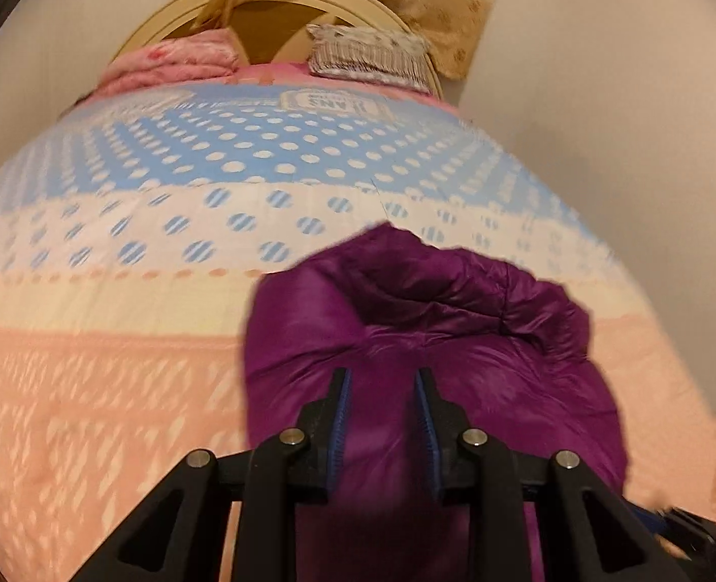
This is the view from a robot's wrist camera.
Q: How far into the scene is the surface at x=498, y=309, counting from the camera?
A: 14.9 cm.
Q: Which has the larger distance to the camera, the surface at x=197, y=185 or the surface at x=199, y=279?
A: Probably the surface at x=197, y=185.
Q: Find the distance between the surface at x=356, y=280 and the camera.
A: 15.1 cm from the camera.
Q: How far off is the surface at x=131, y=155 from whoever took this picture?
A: Around 38.0 cm.
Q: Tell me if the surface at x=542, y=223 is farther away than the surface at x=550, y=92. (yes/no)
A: no
